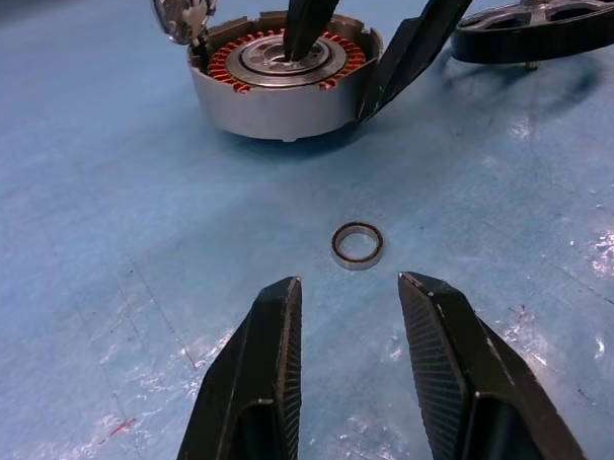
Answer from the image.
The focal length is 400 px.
Input: I need to know if the surface at (325, 247) is closer than 100 millimeters to the camera.
Options: No | Yes
Output: No
Input: I need to know if the surface at (200, 310) is closer than 100 millimeters to the camera.
Options: No | Yes
Output: No
Input: I need to know if the spoked rotor at (543, 26) is closer than 120 millimeters to the camera.
Options: Yes | No
Output: No
Input: I need to know if the surface at (328, 113) is closer than 400 millimeters to the camera.
Options: Yes | No
Output: Yes
Input: I need to know if the surface at (468, 278) is closer than 200 millimeters to the camera.
Options: No | Yes
Output: Yes
